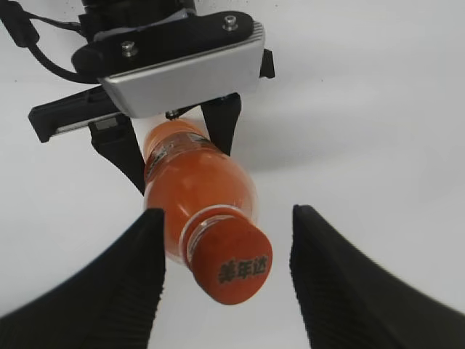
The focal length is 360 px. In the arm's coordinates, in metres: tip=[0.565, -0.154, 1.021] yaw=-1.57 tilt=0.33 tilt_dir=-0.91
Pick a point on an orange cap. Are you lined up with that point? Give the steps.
Orange cap: pixel (231, 258)
Going straight down, the gripper lands at: (230, 236)
Error right in the picture ≈ -0.002 m
Error up in the picture ≈ -0.005 m
Picture right, in the arm's axes = (cos(yaw), sin(yaw)) = (cos(-1.57), sin(-1.57)) = (0.001, -1.000)
Picture up, in the arm's axes = (-sin(yaw), cos(yaw)) = (1.000, 0.001)
Move = error right × picture right + error up × picture up = -0.002 × (0.001, -1.000) + (-0.005) × (1.000, 0.001) = (-0.005, 0.002) m
New position = tip + move = (0.565, -0.154) + (-0.005, 0.002) = (0.560, -0.152) m
Length of the move = √((-0.005)² + 0.002²) = 0.005 m
Lined up (within 0.02 m)? 0.005 < 0.02, so yes
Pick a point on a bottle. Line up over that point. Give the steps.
Bottle: pixel (204, 192)
Going straight down, the gripper lands at: (230, 236)
Error right in the picture ≈ -0.002 m
Error up in the picture ≈ 0.005 m
Picture right, in the arm's axes = (cos(yaw), sin(yaw)) = (cos(-1.57), sin(-1.57)) = (0.001, -1.000)
Picture up, in the arm's axes = (-sin(yaw), cos(yaw)) = (1.000, 0.001)
Move = error right × picture right + error up × picture up = -0.002 × (0.001, -1.000) + 0.005 × (1.000, 0.001) = (0.005, 0.002) m
New position = tip + move = (0.565, -0.154) + (0.005, 0.002) = (0.570, -0.152) m
Length of the move = √(0.005² + 0.002²) = 0.005 m
Lined up before the move (within 0.02 m)? 0.005 < 0.02, so yes
